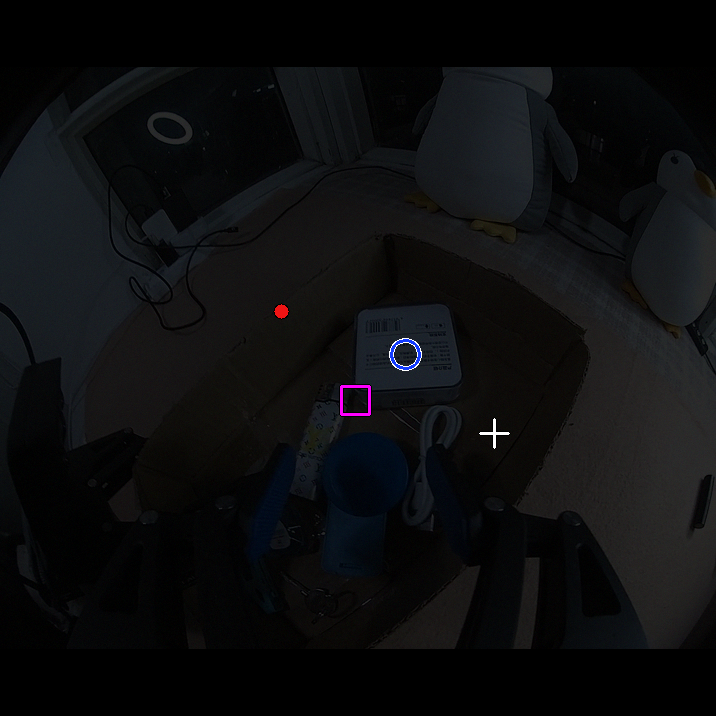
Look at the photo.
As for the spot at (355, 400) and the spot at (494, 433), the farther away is the spot at (355, 400).
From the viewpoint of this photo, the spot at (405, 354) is 0.171 m away.
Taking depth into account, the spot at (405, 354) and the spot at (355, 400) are 0.050 m apart.
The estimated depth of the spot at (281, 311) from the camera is 0.173 m.
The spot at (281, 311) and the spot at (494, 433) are 0.160 m apart.
